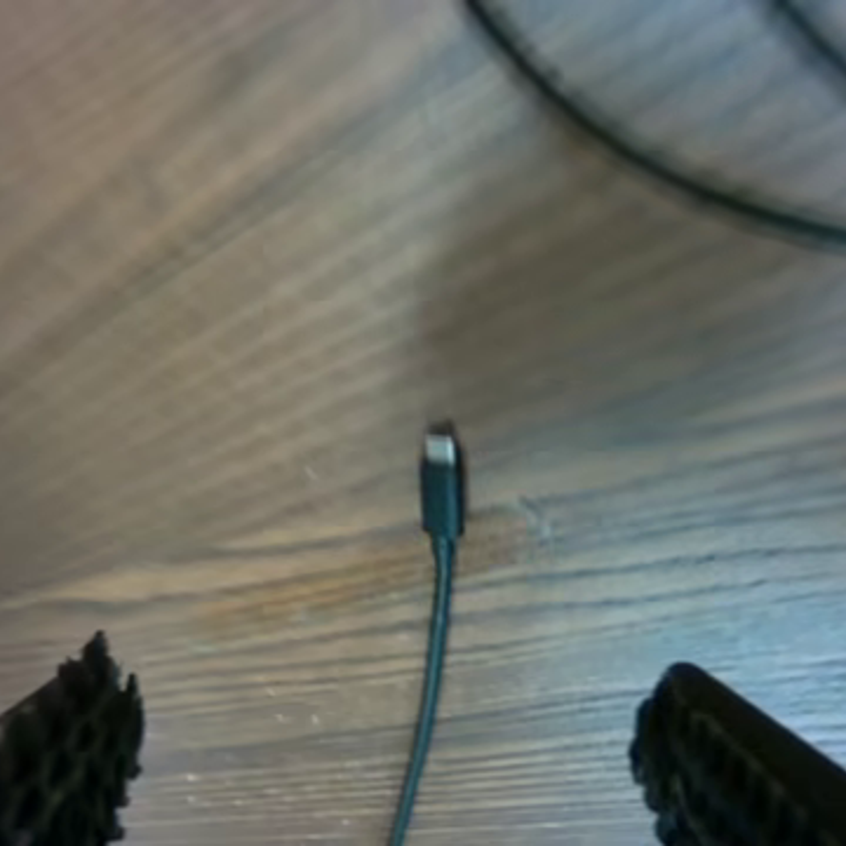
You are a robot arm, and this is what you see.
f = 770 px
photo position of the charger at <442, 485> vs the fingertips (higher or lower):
higher
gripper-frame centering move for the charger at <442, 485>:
0.009 m to the right and 0.028 m down
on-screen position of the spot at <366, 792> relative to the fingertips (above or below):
below
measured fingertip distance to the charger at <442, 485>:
0.108 m
